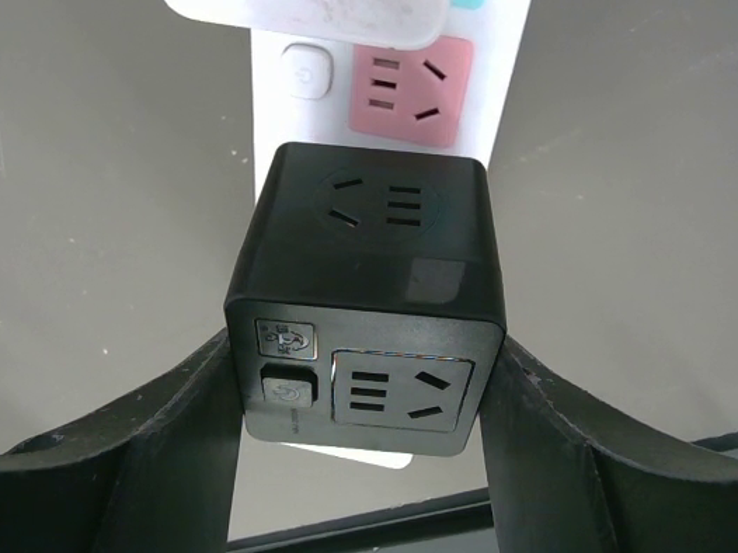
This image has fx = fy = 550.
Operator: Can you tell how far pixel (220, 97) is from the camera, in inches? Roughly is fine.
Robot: Roughly 8 in.
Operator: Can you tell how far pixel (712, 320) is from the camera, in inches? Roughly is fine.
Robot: Roughly 9 in.
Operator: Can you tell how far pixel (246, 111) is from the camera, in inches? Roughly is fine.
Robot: Roughly 8 in.
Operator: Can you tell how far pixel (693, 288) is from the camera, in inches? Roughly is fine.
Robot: Roughly 9 in.
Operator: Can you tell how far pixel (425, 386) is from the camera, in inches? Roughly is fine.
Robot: Roughly 5 in.
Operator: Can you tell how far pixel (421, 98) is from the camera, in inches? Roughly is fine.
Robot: Roughly 6 in.
